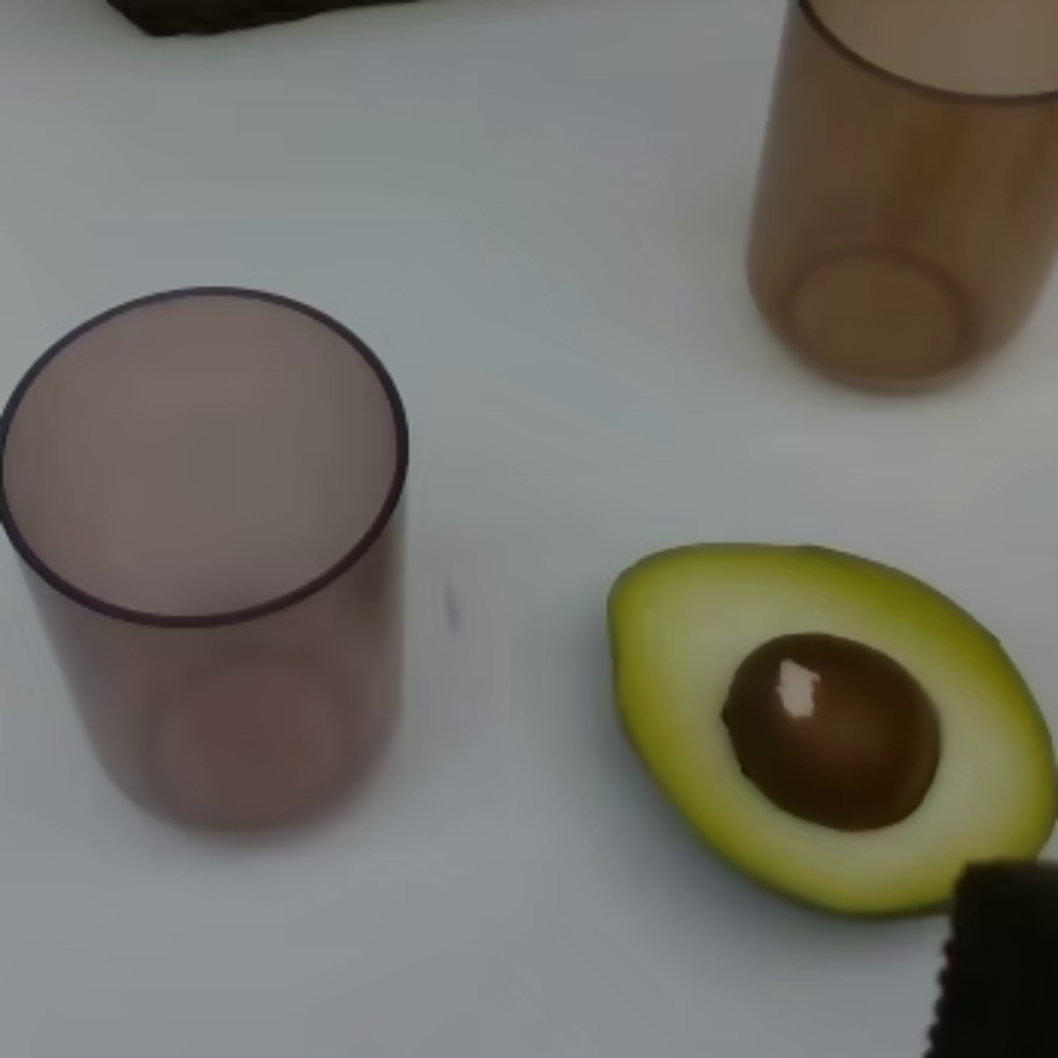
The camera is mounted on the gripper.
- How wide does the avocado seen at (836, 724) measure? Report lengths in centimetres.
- 7.6 centimetres
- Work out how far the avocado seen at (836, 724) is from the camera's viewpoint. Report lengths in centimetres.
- 34.0 centimetres
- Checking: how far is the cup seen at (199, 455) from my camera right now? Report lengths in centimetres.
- 37.2 centimetres
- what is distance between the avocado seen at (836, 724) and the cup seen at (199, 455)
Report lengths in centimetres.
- 13.2 centimetres
